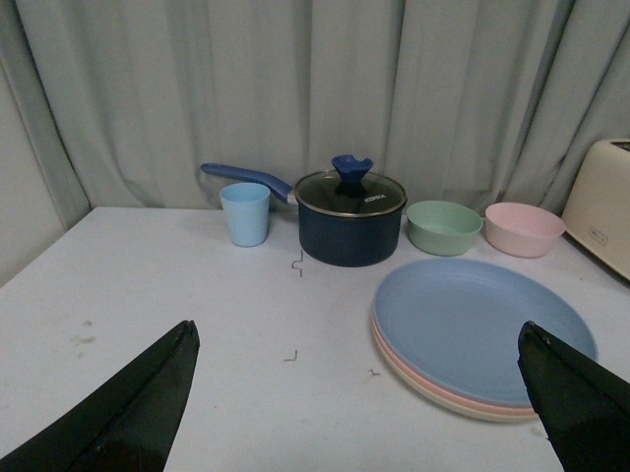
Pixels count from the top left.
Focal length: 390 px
the blue plate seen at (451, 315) left-right offset from the jaws = Right: 16 cm.
the blue plate camera distance = 47 cm.
